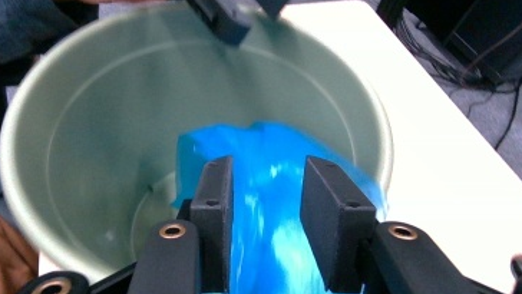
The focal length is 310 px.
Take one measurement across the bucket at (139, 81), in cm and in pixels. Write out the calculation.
Real size ≈ 21.2 cm
Opposite edges: (3, 181), (350, 69)
Size in pixels = sqrt((350 - 3)^2 + (181 - 69)^2) = 365 px
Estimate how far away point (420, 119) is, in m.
0.467
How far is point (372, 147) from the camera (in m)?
0.185
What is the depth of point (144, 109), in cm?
28.1
